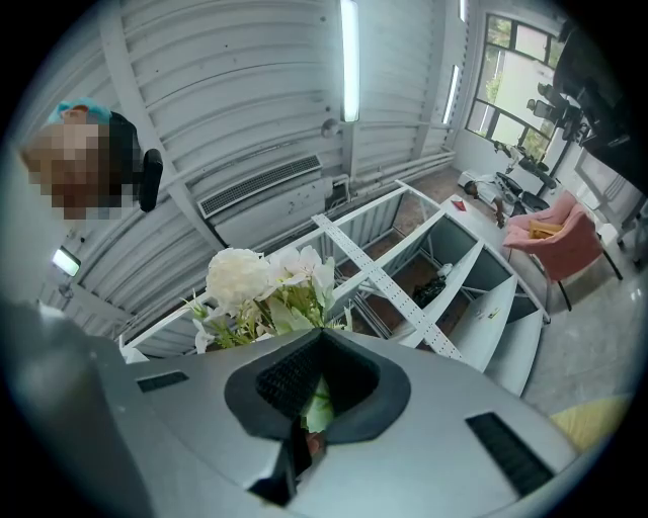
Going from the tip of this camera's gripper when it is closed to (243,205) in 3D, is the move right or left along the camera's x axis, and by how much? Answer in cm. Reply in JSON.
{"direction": "left", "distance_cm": 76.6}

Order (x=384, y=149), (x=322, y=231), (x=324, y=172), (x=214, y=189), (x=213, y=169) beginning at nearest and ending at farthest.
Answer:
(x=322, y=231), (x=213, y=169), (x=214, y=189), (x=324, y=172), (x=384, y=149)

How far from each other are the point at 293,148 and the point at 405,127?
2.108 meters

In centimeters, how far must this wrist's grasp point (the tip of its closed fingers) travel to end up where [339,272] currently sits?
138.1

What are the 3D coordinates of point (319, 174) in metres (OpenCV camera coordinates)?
(-0.059, -0.900, 1.565)

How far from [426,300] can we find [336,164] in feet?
6.304

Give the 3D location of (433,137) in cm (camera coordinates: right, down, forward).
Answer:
(240.5, -263.3, 243.0)

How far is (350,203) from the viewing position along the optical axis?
199.9cm

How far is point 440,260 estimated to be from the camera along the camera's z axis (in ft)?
4.646

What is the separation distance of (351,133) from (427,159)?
1.951 metres

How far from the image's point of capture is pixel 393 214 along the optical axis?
5.244 feet

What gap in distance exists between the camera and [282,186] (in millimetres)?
1432

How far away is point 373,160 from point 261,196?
1878 millimetres

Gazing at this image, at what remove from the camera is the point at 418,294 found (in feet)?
3.160

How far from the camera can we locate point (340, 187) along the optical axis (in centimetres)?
182.0

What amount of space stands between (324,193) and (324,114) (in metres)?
0.899

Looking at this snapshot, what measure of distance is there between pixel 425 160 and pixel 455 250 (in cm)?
217.4

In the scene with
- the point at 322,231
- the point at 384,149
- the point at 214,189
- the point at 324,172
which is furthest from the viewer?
the point at 384,149

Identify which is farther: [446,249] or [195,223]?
[446,249]

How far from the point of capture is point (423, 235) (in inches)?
53.17

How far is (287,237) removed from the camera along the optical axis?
68.85 inches

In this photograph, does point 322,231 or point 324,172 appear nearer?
point 322,231

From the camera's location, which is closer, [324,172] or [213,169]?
[213,169]

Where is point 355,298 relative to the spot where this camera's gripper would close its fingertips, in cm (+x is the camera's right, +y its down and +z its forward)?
(28.0, 32.4, 119.4)

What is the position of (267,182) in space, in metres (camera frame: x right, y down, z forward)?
(-0.526, -0.679, 1.284)

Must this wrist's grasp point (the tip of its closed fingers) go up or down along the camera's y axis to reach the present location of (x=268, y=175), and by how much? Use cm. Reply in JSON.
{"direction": "up", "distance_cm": 80.5}

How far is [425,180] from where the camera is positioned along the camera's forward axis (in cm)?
263.0
